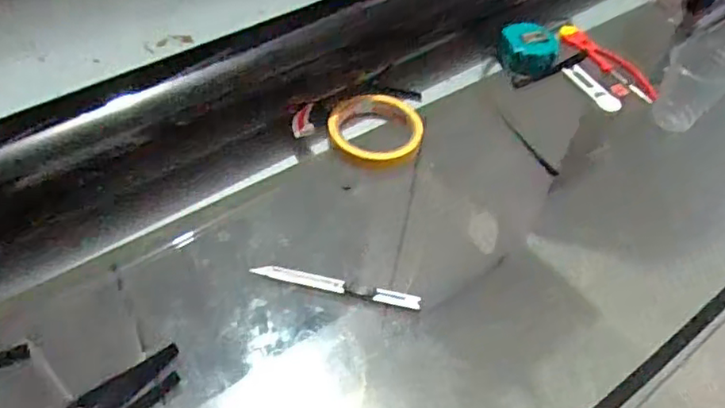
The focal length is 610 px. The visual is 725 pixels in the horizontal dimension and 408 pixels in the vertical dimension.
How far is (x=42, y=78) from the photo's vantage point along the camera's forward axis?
0.647m

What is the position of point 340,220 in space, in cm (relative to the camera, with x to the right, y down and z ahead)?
(-2.0, 1.5, 56.1)

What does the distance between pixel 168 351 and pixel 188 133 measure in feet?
0.666

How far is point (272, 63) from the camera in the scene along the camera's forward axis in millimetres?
576

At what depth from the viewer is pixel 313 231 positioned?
0.552 metres

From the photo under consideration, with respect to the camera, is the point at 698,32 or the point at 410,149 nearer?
the point at 410,149

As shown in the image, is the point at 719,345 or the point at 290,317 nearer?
the point at 290,317

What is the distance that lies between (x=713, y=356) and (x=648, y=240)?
365mm

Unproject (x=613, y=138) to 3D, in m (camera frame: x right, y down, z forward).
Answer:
(0.585, -0.153, 1.429)

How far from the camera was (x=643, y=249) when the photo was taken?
137.5cm

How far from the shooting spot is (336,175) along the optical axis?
0.580 meters

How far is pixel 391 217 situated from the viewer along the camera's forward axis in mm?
583

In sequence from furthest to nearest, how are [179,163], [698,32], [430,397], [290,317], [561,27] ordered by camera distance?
[698,32]
[430,397]
[561,27]
[179,163]
[290,317]

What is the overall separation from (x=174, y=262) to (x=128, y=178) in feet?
0.285

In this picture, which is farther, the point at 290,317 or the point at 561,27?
the point at 561,27

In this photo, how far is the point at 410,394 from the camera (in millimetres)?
1218

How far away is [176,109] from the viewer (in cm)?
55.4

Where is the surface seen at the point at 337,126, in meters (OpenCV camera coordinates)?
(-0.025, -0.076, 0.605)

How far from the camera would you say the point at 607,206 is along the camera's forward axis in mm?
1434

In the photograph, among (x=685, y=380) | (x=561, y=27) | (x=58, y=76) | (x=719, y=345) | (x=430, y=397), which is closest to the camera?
(x=58, y=76)

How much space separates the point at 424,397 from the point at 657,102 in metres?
0.763

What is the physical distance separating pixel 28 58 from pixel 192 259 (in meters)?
0.321

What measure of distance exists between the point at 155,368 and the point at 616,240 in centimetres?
126.6
